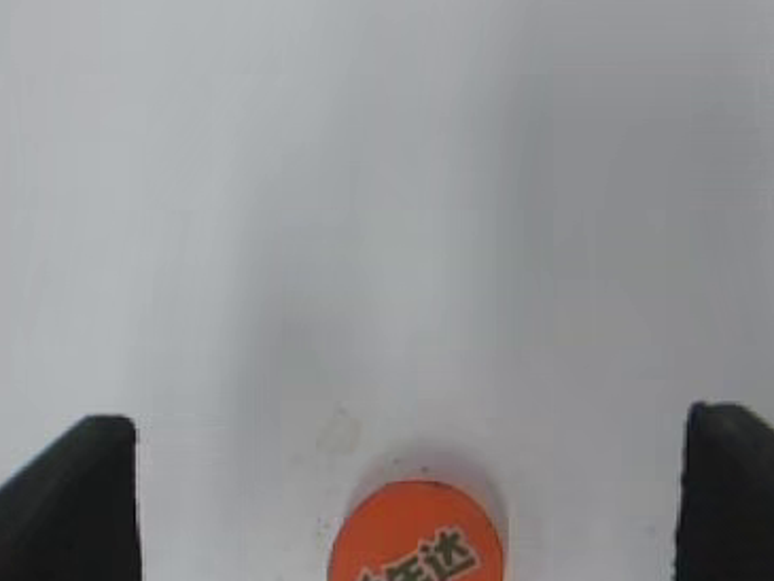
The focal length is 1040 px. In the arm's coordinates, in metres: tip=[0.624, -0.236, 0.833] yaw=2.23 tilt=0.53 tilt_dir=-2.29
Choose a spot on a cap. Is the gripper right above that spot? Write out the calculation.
Cap: pixel (414, 573)
Where the gripper would land: (442, 452)
Gap right in the image ≈ -0.003 m
Gap up in the image ≈ -0.018 m
Image right, in the arm's axes = (cos(yaw), sin(yaw)) = (cos(2.23), sin(2.23)) = (-0.612, 0.790)
Image up, in the arm's axes = (-sin(yaw), cos(yaw)) = (-0.790, -0.612)
Move = gap right × image right + gap up × image up = -0.003 × (-0.612, 0.790) + (-0.018) × (-0.790, -0.612) = (0.016, 0.009) m
Goal = tip + move = (0.624, -0.236) + (0.016, 0.009) = (0.640, -0.227) m
Distance to move = √(0.016² + 0.009²) = 0.018 m
Lined up (within 0.02 m)? 0.018 < 0.02, so yes
